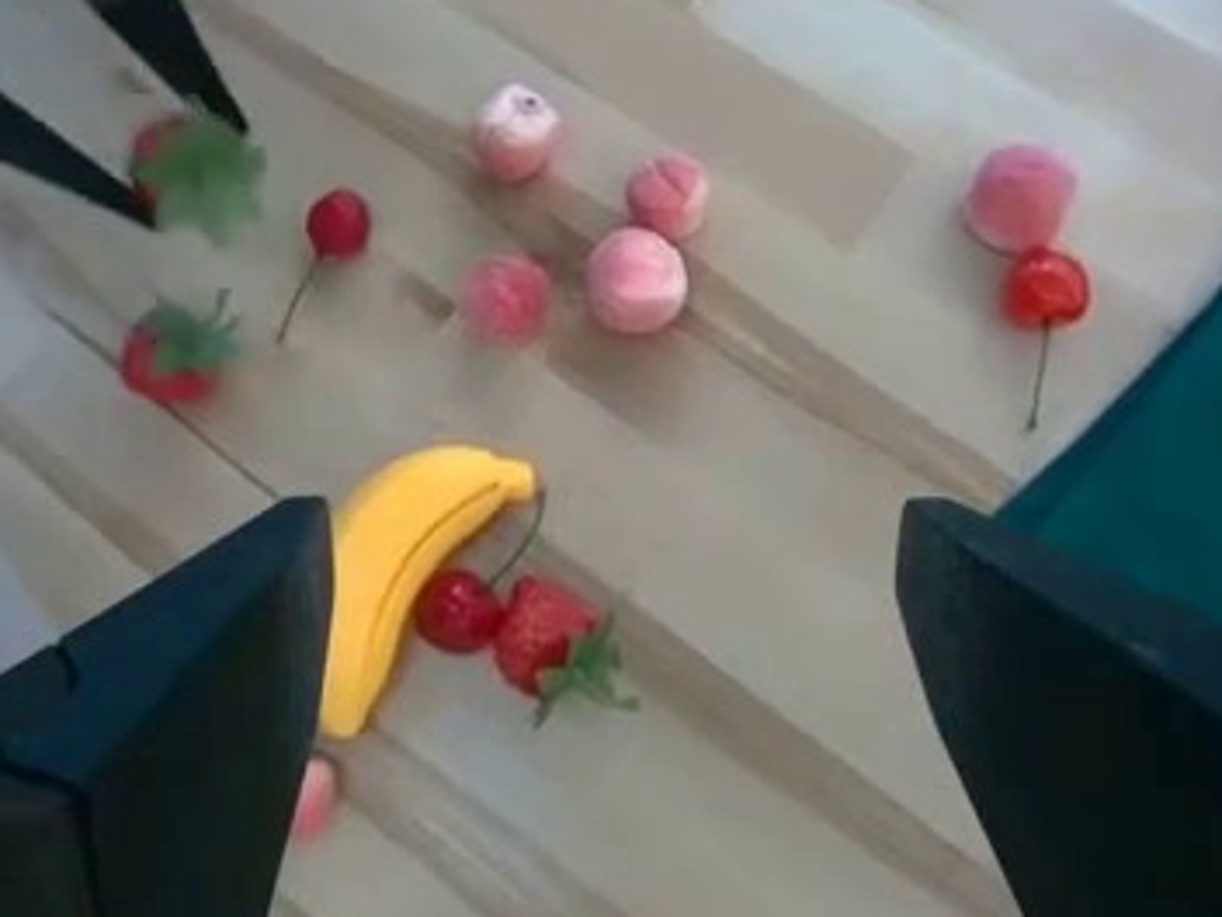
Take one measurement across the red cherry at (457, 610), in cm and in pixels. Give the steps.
True size ≈ 2.5 cm
Opposite edges: (421, 592), (495, 630)
Size in pixels = √((495 - 421)² + (630 - 592)²) = 83 px
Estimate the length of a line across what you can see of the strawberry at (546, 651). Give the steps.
True size ≈ 3.4 cm
Opposite edges: (497, 666), (610, 633)
Size in pixels = √((610 - 497)² + (666 - 633)²) = 118 px
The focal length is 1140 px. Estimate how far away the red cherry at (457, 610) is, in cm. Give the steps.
Depth = focal length · true size / size in pixels = 1140 · 2.5 / 83 = 34.3 cm
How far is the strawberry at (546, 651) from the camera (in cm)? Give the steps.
Depth = focal length · true size / size in pixels = 1140 · 3.4 / 118 = 32.8 cm
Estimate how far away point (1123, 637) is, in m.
0.076
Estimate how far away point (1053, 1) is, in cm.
39.0
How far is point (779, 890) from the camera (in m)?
0.322
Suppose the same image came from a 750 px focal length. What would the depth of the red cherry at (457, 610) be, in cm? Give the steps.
Depth = focal length · true size / size in pixels = 750 · 2.5 / 83 = 22.6 cm
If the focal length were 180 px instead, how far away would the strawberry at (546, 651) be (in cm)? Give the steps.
Depth = focal length · true size / size in pixels = 180 · 3.4 / 118 = 5.2 cm
